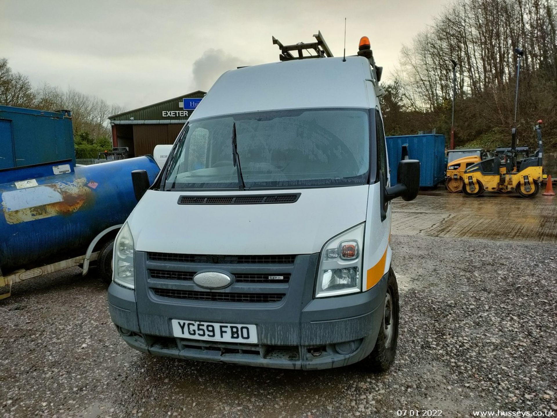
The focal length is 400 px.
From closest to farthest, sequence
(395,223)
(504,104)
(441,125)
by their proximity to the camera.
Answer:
(395,223) < (504,104) < (441,125)

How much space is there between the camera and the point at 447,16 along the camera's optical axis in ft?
122

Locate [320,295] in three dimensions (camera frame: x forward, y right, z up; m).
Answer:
(2.39, 0.25, -0.51)

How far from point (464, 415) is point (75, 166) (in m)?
5.40

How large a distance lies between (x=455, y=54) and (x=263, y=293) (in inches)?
1556

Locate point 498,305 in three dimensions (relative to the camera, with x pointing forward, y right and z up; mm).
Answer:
(4387, 2412, -1054)

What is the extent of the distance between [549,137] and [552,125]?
2.78 ft

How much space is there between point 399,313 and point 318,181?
157 centimetres

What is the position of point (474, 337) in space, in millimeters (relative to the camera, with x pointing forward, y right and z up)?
(3619, 1772, -1161)

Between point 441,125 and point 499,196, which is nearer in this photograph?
point 499,196

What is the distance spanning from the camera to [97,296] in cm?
503

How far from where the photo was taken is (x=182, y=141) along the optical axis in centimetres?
367

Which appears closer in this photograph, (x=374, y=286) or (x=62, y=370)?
(x=374, y=286)

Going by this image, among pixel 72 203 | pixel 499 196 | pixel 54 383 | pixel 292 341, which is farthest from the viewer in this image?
pixel 499 196

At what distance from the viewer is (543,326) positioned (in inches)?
151

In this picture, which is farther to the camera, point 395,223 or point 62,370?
point 395,223

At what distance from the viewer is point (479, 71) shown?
1318 inches

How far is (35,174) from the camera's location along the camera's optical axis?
16.7 feet

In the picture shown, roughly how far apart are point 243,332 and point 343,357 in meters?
0.62

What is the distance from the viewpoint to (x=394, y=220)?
10719 mm

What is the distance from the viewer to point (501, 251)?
674 centimetres

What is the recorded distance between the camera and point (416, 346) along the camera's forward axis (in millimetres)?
3461

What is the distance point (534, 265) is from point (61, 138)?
23.8ft
